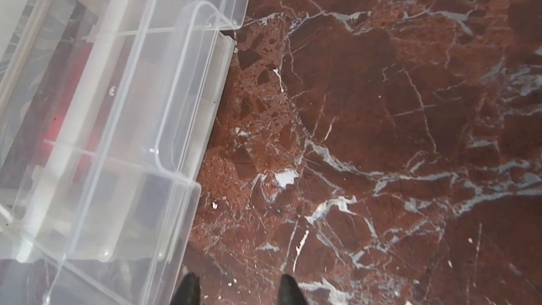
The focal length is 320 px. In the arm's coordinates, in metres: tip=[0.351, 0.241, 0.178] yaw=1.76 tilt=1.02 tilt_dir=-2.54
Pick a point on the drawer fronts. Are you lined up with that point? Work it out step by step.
Drawer fronts: at (174, 195)
Going straight down, the gripper lands at: (365, 274)
Offset right in the image ≈ -0.049 m
Offset up in the image ≈ 0.034 m
Image right, in the arm's axes = (cos(yaw), sin(yaw)) = (cos(1.76), sin(1.76)) = (-0.188, 0.982)
Image up, in the arm's axes = (-sin(yaw), cos(yaw)) = (-0.982, -0.188)
Move = offset right × image right + offset up × image up = -0.049 × (-0.188, 0.982) + 0.034 × (-0.982, -0.188) = (-0.024, -0.055) m
Target = tip + move = (0.351, 0.241) + (-0.024, -0.055) = (0.327, 0.186) m
Distance to move = √((-0.024)² + (-0.055)²) = 0.060 m
Lined up (within 0.02 m)? 0.060 ≥ 0.02, so no
